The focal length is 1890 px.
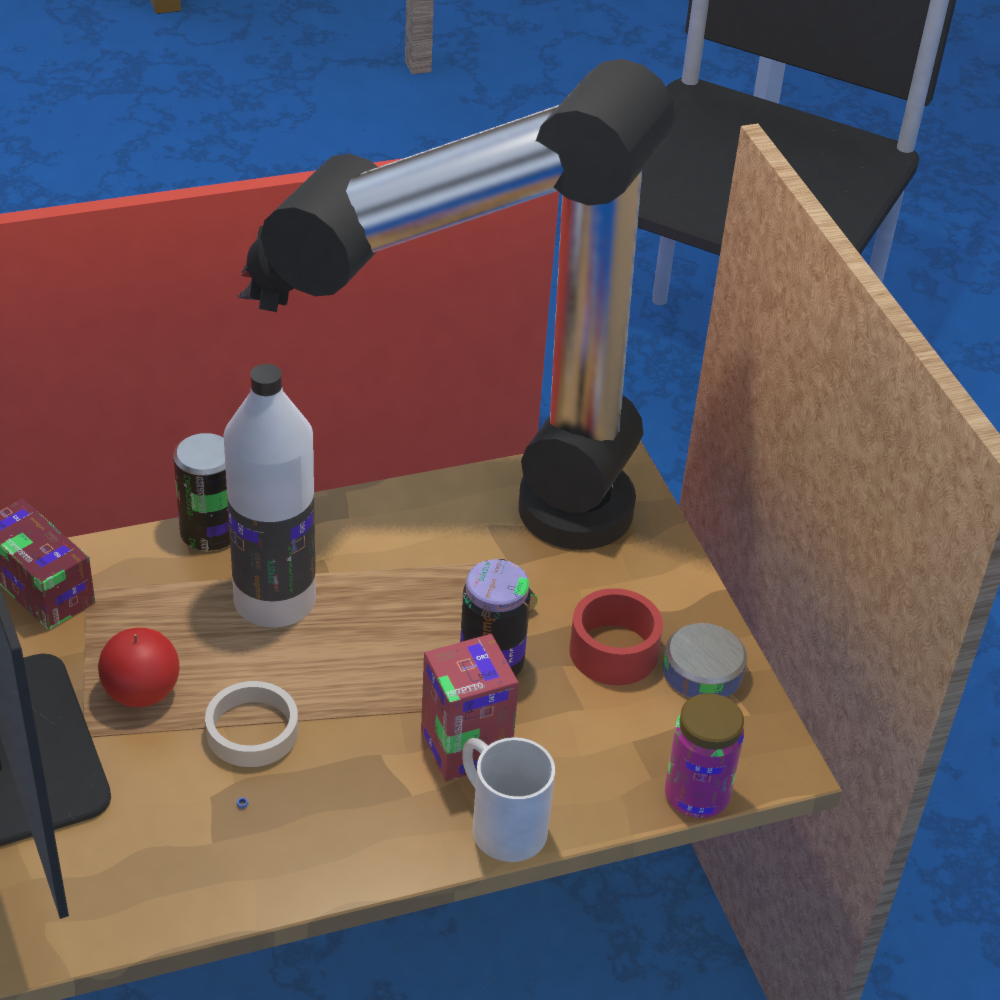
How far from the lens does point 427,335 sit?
8.200 feet

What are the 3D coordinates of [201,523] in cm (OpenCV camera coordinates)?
(-32.3, 2.5, 204.6)

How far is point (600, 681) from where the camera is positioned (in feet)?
6.464

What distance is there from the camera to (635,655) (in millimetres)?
1943

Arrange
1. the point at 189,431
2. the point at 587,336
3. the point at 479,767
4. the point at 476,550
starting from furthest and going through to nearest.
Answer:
1. the point at 189,431
2. the point at 476,550
3. the point at 587,336
4. the point at 479,767

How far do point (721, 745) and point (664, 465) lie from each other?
1410 mm

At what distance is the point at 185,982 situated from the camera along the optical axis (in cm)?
239.0

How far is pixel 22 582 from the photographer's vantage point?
1.971 meters

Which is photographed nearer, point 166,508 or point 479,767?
point 479,767

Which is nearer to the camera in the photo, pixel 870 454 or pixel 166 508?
pixel 870 454

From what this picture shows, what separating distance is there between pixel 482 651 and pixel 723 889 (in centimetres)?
82.3

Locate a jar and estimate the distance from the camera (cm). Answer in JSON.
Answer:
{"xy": [704, 755], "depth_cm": 178.0}

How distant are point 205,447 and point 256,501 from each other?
6.78 inches

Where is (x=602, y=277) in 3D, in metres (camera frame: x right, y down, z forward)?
(0.102, -0.222, 1.891)

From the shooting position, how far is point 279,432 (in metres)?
1.838

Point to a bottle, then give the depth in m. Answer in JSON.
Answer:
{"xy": [271, 504], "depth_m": 1.880}

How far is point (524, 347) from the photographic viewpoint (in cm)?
256.9

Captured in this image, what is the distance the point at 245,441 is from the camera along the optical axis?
1.841 metres

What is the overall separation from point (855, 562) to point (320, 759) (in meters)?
0.580
